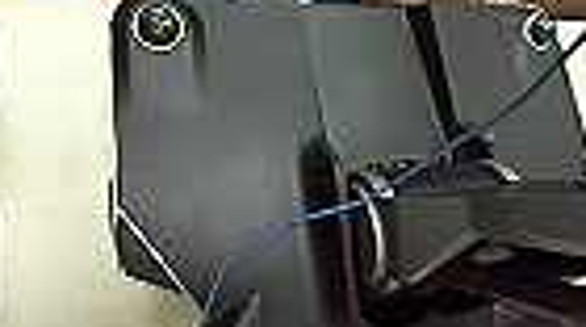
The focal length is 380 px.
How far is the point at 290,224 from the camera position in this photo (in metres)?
0.405

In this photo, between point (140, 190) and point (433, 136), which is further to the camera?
point (433, 136)

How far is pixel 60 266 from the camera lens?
2.098 ft

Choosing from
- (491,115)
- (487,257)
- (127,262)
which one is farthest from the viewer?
(491,115)

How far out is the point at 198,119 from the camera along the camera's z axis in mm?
426

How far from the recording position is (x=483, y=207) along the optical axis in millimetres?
256

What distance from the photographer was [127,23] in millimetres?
421

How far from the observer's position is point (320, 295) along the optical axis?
0.395 m

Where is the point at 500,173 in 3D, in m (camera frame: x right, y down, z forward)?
(0.198, 0.010, 0.356)

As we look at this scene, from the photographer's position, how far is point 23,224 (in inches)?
24.90

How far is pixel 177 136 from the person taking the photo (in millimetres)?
418

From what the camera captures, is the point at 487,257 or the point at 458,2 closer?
the point at 487,257

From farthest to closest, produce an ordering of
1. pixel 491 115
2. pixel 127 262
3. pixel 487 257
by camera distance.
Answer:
pixel 491 115, pixel 127 262, pixel 487 257

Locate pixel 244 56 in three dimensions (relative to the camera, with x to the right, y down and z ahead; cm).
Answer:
(-5.7, -12.7, 44.8)

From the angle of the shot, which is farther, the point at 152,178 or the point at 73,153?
the point at 73,153

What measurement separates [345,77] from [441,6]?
0.186 m

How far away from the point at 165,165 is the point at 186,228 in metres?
0.070

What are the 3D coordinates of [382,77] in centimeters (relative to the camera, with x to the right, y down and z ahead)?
(12.8, -12.2, 53.1)

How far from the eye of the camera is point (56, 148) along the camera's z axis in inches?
25.56

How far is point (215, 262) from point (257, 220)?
5.9cm

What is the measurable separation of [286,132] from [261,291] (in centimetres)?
17.3

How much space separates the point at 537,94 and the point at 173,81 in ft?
1.681

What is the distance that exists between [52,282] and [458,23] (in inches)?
29.61
